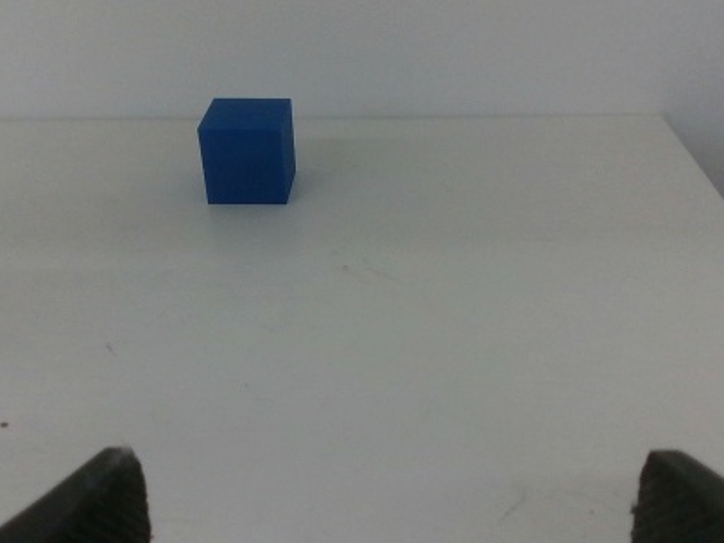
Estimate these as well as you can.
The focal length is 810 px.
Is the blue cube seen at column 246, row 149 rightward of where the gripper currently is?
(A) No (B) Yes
(A) No
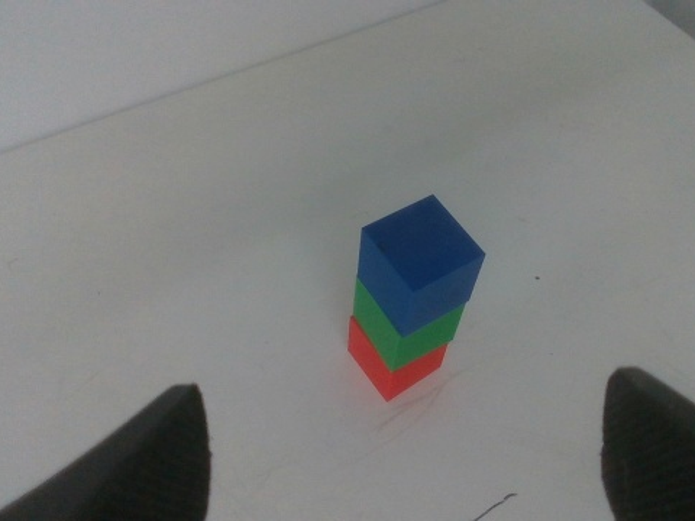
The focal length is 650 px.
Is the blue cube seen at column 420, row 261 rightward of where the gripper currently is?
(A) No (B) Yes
(B) Yes
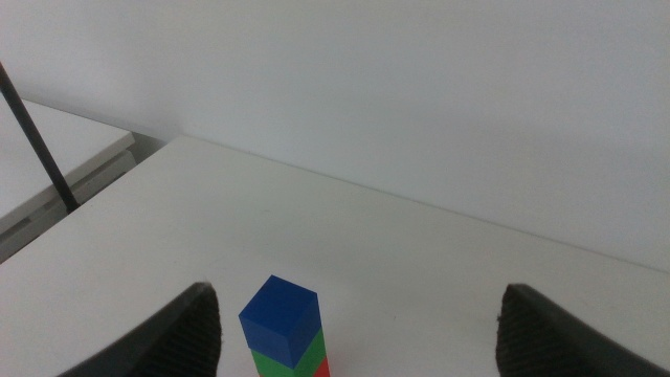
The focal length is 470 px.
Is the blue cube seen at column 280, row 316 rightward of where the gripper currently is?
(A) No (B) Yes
(A) No
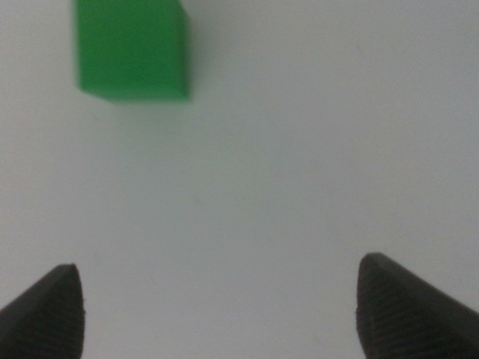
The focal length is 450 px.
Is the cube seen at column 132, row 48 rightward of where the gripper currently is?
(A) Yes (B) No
(B) No
